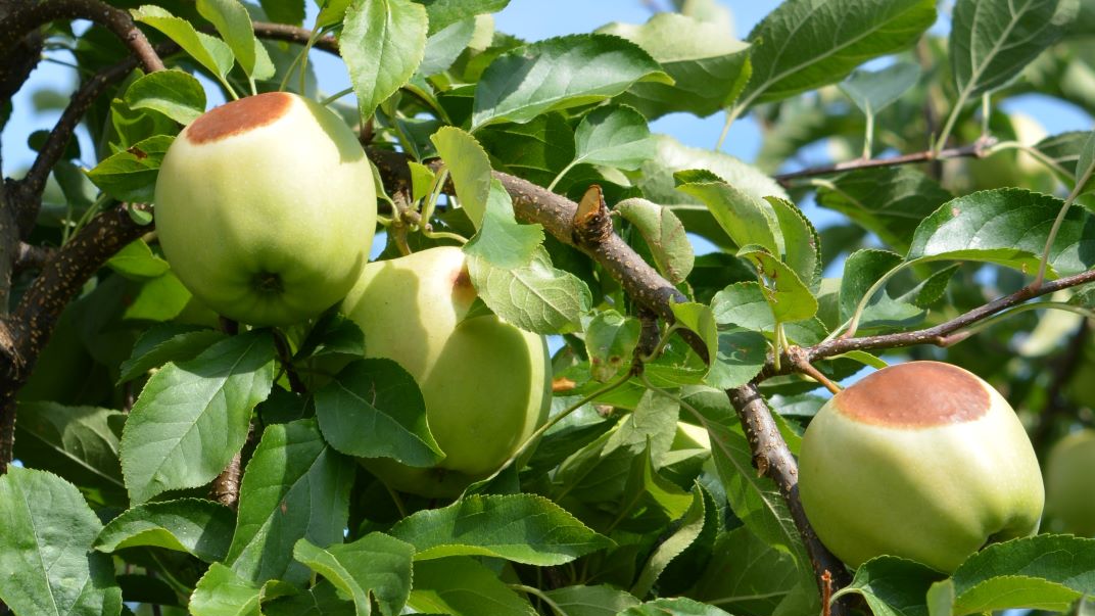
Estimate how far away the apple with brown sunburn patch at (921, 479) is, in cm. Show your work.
Opposite edges: (796, 481), (1044, 481)
Real size ≈ 7.3 cm
Size in the image = 1044 - 796 = 248 px
Focal length ≈ 3800 px
Depth = focal length * real size / size in the image = 3800 * 7.3 / 248 = 111.9 cm
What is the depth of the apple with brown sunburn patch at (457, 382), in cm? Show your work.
Opposite edges: (446, 246), (446, 497)
Real size ≈ 7.8 cm
Size in the image = 497 - 246 = 251 px
Depth = focal length * real size / size in the image = 3800 * 7.8 / 251 = 118.1 cm
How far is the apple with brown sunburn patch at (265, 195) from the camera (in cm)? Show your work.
Opposite edges: (265, 92), (265, 327)
Real size ≈ 7.1 cm
Size in the image = 327 - 92 = 235 px
Depth = focal length * real size / size in the image = 3800 * 7.1 / 235 = 114.8 cm
